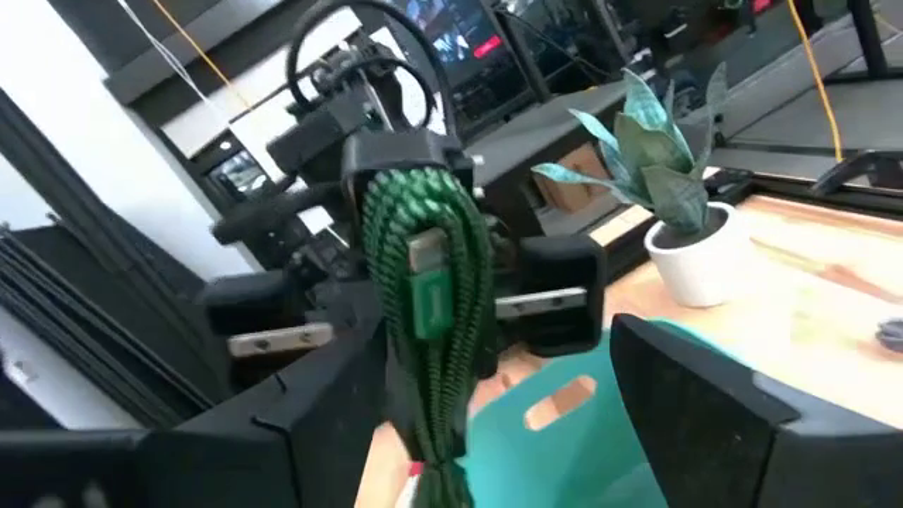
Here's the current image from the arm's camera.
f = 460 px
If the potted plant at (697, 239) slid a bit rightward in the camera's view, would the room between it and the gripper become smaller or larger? larger
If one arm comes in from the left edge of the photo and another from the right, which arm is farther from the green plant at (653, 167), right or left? left
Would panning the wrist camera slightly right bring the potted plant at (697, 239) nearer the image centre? yes
